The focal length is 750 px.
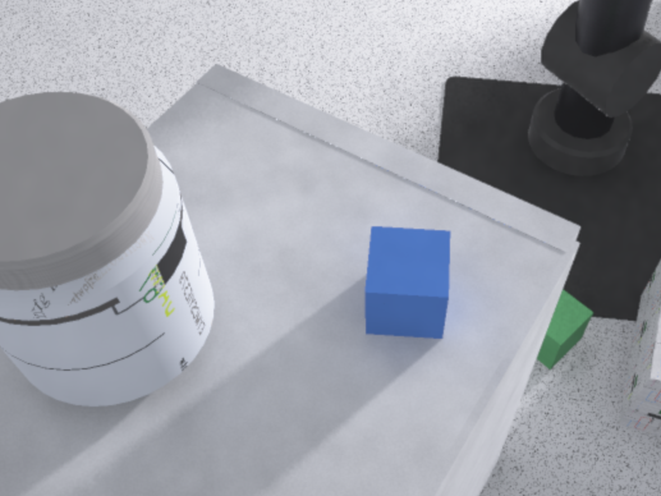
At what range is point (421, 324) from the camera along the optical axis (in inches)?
12.44

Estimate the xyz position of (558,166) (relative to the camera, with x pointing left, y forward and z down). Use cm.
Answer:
(-23.1, 75.4, -8.2)

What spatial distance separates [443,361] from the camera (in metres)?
0.318

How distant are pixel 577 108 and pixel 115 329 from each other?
1.869ft

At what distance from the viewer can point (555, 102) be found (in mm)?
772

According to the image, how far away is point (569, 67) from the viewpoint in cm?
68.4

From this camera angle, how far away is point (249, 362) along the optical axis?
1.058 feet

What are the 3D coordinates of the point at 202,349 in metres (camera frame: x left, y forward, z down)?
(0.055, 0.327, 0.044)

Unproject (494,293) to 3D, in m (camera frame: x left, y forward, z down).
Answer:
(-0.074, 0.337, 0.021)

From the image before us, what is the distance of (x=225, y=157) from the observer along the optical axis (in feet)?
1.290

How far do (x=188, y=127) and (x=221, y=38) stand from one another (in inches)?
21.14

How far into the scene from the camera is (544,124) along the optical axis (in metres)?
0.755

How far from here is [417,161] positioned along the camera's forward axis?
0.385 m

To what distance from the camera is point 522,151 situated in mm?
782
